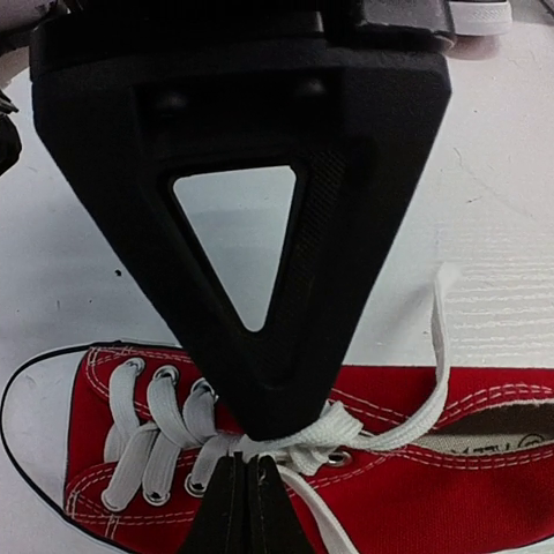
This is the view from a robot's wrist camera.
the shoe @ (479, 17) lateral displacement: right 6.4 inches
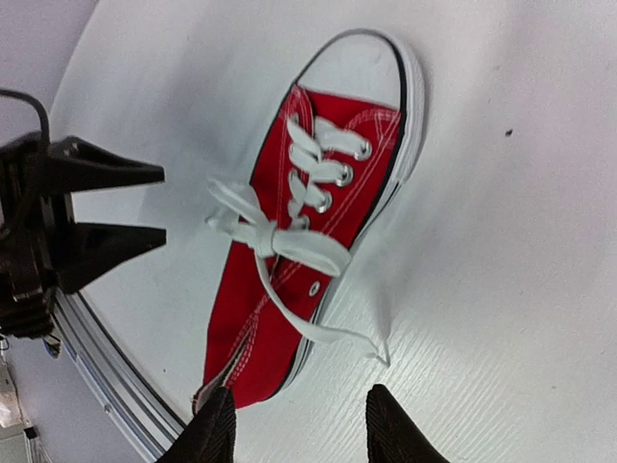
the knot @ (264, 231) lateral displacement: left 0.8 inches
